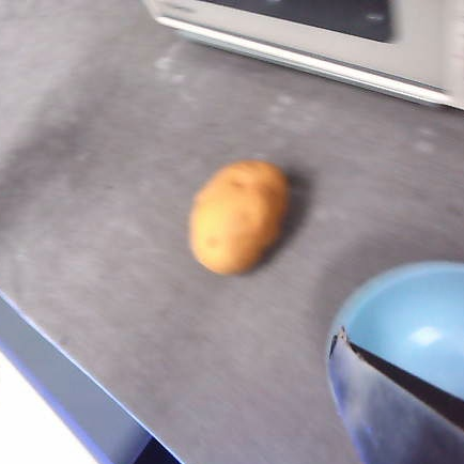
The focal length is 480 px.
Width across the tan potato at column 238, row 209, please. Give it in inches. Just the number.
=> 2.7
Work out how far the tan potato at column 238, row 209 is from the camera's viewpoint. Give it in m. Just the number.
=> 0.353
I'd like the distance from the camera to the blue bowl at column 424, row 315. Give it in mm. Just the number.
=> 314
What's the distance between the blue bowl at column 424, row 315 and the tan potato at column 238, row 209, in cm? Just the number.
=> 14.1
